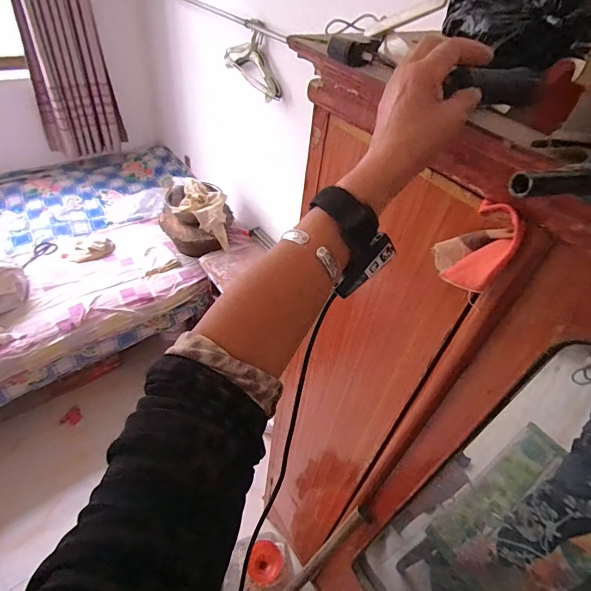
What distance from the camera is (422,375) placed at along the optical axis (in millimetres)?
562

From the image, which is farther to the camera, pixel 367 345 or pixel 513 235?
pixel 367 345

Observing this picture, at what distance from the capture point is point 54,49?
221.8 cm

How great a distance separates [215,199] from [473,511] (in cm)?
179.5

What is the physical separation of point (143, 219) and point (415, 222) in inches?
82.64

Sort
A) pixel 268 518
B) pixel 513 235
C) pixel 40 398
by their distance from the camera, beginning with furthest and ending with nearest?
pixel 40 398
pixel 268 518
pixel 513 235

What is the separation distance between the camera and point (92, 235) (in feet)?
7.000

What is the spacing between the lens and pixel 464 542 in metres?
1.423

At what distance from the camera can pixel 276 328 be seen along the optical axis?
0.953 ft

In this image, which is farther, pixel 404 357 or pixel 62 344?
pixel 62 344

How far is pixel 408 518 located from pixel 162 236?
1.920 m

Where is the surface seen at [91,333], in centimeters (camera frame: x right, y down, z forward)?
(-96.4, 17.9, 183.4)

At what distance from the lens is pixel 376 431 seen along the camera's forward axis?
2.337 ft

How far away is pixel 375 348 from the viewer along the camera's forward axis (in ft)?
2.079

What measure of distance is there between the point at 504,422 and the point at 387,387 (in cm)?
159.1

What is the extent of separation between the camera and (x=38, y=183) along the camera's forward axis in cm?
239.1

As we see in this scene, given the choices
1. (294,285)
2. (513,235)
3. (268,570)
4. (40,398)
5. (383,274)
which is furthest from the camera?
(40,398)

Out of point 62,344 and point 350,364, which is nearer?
point 350,364

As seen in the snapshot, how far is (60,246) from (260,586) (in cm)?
183.2

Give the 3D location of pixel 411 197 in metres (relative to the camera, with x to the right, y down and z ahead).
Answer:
(0.139, -0.118, 0.467)

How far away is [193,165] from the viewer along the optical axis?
2.641 metres

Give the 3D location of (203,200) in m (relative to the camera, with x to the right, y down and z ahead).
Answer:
(-0.484, -0.499, 2.033)

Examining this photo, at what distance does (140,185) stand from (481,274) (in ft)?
8.858
